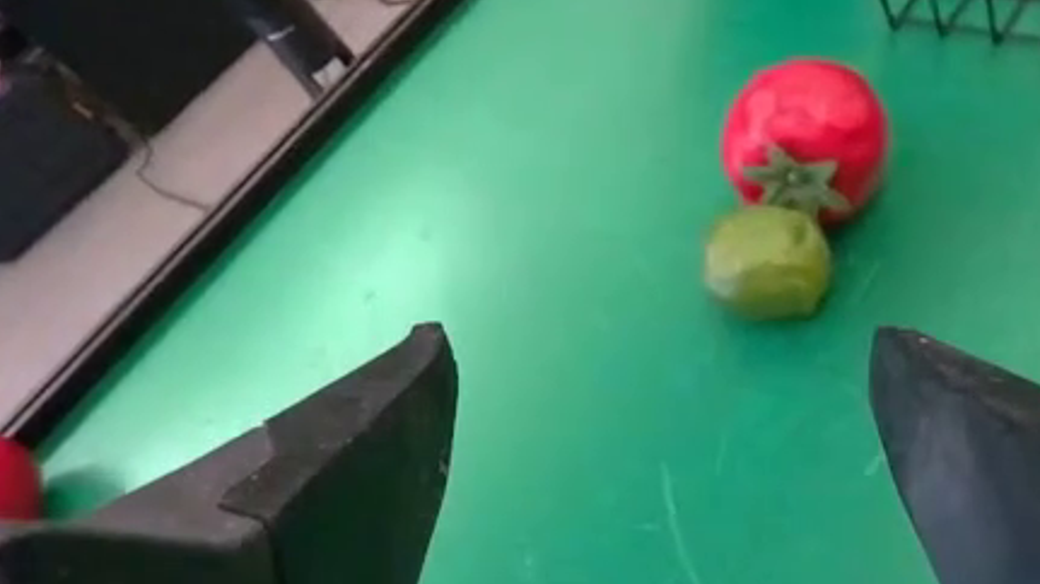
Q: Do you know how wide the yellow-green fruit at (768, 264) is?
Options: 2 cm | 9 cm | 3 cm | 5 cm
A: 5 cm
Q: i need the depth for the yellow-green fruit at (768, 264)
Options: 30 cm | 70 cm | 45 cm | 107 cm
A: 30 cm
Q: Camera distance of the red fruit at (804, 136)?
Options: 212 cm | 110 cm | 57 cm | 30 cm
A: 30 cm
